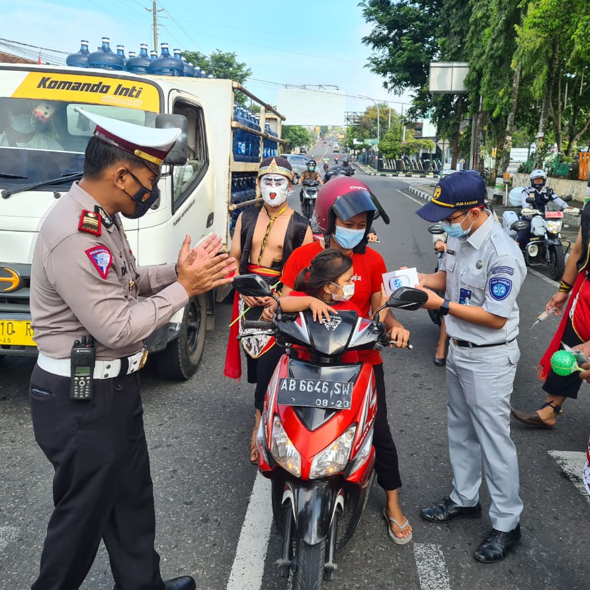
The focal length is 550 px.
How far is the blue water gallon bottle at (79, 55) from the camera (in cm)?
620.7
